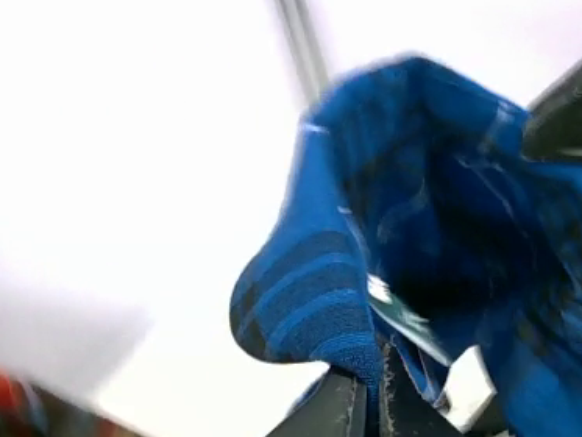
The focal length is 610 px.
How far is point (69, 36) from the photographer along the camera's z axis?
28.24 inches

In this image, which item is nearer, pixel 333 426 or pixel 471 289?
pixel 333 426

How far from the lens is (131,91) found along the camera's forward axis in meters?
0.787

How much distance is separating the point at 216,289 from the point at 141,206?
0.173m

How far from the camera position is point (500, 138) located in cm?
22.4

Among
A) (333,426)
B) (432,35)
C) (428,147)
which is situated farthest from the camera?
(432,35)

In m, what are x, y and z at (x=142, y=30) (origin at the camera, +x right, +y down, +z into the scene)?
(-0.173, -0.221, 0.776)

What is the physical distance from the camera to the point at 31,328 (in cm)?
77.7

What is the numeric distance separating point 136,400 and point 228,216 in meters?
0.301

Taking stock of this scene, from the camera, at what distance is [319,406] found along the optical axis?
0.330 feet

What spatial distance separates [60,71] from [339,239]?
2.119 feet

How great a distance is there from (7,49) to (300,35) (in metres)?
0.409

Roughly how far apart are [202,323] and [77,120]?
31.9 cm

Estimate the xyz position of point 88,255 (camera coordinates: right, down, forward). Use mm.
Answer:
(-254, 49, 806)

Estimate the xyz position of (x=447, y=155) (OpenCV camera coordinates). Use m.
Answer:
(0.061, -0.025, 0.237)

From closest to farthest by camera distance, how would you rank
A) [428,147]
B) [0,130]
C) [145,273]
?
[428,147] → [0,130] → [145,273]

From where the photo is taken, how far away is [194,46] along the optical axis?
2.734 ft

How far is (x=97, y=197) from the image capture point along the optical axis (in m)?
0.793

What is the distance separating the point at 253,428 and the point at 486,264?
54.0 cm

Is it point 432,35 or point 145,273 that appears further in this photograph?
point 145,273

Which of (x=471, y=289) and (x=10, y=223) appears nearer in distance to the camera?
(x=471, y=289)

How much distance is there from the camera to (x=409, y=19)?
79.0 centimetres

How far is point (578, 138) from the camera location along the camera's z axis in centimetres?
20.6
